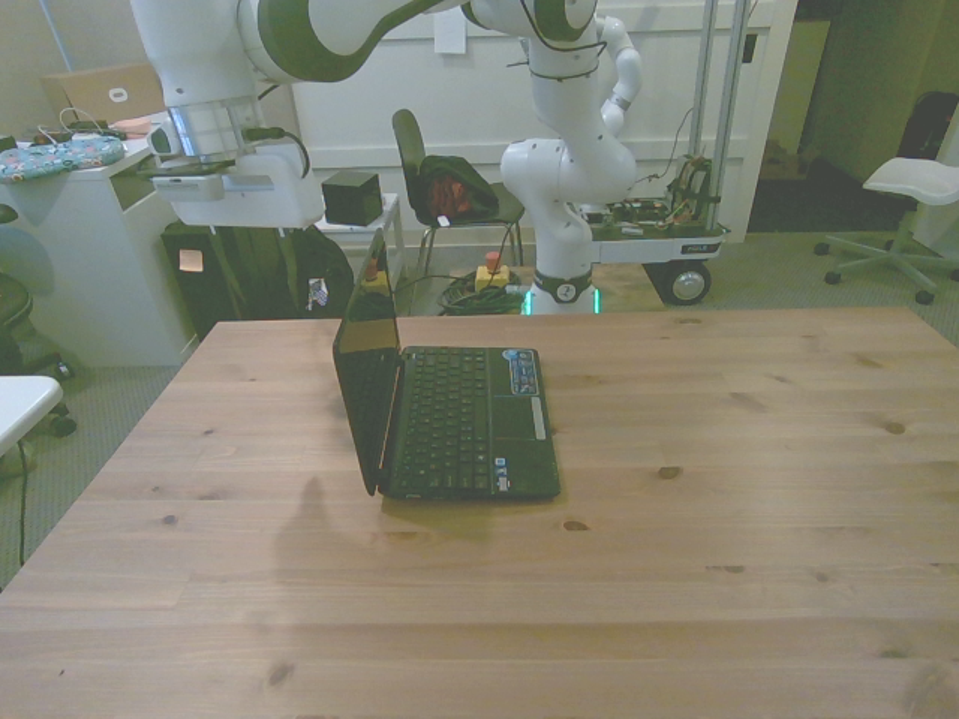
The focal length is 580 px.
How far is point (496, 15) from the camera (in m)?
0.82
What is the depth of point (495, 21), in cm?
82.9
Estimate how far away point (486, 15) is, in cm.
83.1
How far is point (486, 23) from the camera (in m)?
0.85
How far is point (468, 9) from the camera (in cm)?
84.7
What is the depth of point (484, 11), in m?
0.83
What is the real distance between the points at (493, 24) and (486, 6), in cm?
2.7
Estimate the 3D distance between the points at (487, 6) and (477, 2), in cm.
2.2
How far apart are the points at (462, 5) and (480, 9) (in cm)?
3.7
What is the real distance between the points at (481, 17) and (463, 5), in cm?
3.3
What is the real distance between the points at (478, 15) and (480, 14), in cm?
0.6
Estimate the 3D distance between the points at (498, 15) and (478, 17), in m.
0.05
